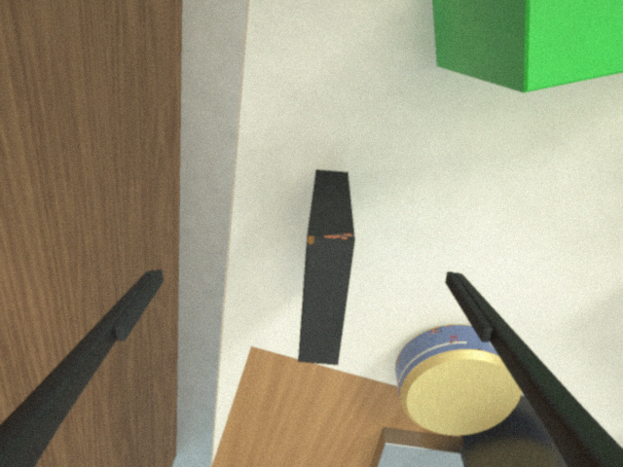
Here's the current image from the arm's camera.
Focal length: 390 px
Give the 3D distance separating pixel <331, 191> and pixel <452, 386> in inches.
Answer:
6.6
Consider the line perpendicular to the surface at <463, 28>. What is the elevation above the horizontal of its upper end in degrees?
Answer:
0
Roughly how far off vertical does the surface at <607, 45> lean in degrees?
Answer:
90
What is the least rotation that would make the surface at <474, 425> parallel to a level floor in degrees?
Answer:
0
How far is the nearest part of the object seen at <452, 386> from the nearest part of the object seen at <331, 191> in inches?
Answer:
3.2
